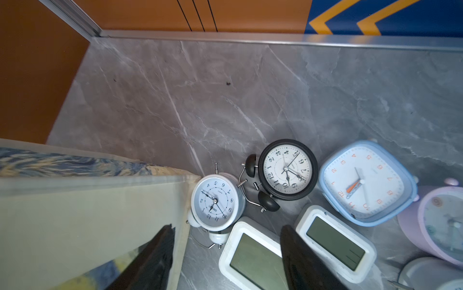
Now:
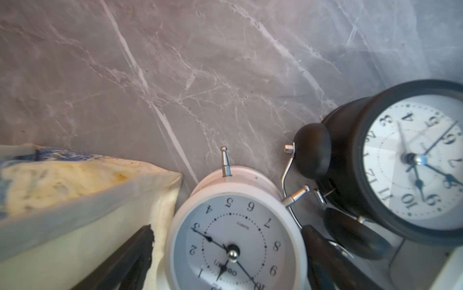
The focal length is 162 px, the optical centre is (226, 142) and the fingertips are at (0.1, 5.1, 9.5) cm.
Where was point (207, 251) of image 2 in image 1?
[206, 201]
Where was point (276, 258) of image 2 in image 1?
[231, 205]
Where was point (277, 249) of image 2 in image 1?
[231, 201]
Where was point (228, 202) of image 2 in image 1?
[215, 182]
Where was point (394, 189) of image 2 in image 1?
[280, 181]
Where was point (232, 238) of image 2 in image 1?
[215, 196]
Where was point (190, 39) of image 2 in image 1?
[206, 114]
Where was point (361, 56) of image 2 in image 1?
[283, 123]
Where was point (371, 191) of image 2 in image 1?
[270, 181]
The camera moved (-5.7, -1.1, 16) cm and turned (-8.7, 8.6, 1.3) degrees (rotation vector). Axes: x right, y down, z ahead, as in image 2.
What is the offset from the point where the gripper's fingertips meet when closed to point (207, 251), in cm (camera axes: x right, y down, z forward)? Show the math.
In image 1: (206, 201)
Lens distortion: small
With the camera's turn undone = (206, 201) rotated by (8.7, -8.6, -1.3) degrees = (183, 176)
Parallax in y = 176 - 251 = -75 px
Pixels from centre = 176 - 142 = 34 px
Depth = (focal length * move down - pixels from centre * move ahead) / parallax = (162 * (-1.1) - 34 * 16) / (-75) = (-178.2 - 544) / (-75) = -722.2 / (-75) = 9.6 cm
Right of the camera ~ -1.1 cm
Down from the camera ~ 6.0 cm
From the fingertips = (right, down, depth) - fingertips = (-1.1, 6.0, 9.6) - (0.1, 5.1, 9.5) = (-1.2, 0.9, 0.1) cm
Would the fingertips close on that exact spot? yes
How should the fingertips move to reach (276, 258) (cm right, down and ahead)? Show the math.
In image 1: (231, 205)
Lens distortion: small
With the camera's turn undone = (231, 205) rotated by (8.7, -8.6, -1.3) degrees = (208, 178)
Parallax in y = 178 - 258 = -80 px
Pixels from centre = 178 - 142 = 36 px
Depth = (focal length * move down - pixels from centre * move ahead) / parallax = (162 * (-1.1) - 36 * 16) / (-80) = (-178.2 - 576) / (-80) = -754.2 / (-80) = 9.4 cm
Right of the camera ~ 2.9 cm
Down from the camera ~ 6.3 cm
From the fingertips = (right, down, depth) - fingertips = (2.9, 6.3, 9.4) - (0.1, 5.1, 9.5) = (2.8, 1.2, -0.1) cm
Would the fingertips close on that exact spot? maybe
